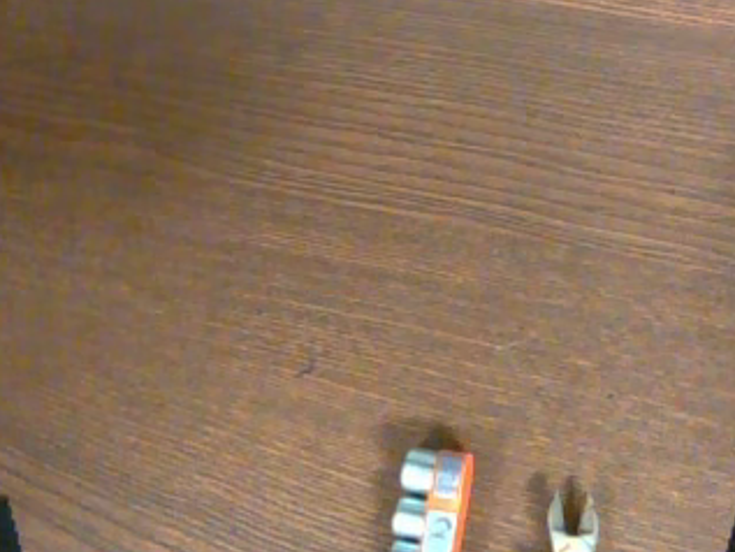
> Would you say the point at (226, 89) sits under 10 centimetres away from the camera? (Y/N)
N
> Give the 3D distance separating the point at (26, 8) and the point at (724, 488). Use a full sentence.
The Euclidean distance from the point at (26, 8) to the point at (724, 488) measures 371 millimetres.
